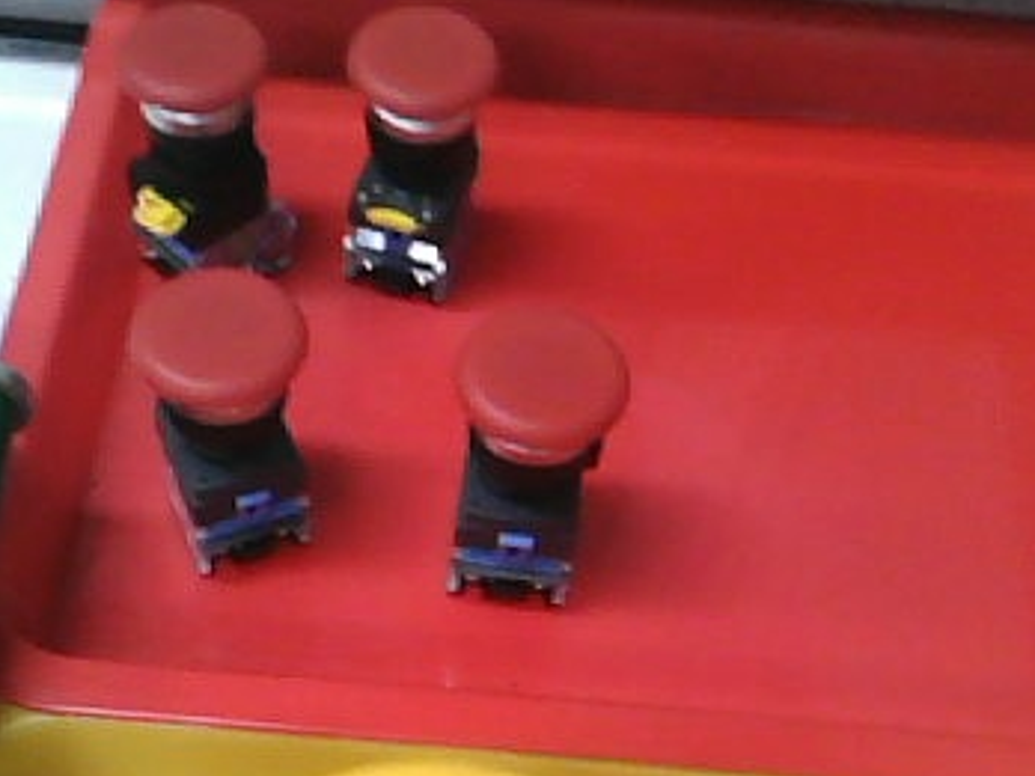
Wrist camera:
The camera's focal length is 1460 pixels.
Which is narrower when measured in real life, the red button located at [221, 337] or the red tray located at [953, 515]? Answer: the red button
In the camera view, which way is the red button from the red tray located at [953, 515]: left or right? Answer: left
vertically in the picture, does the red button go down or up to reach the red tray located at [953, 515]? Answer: down
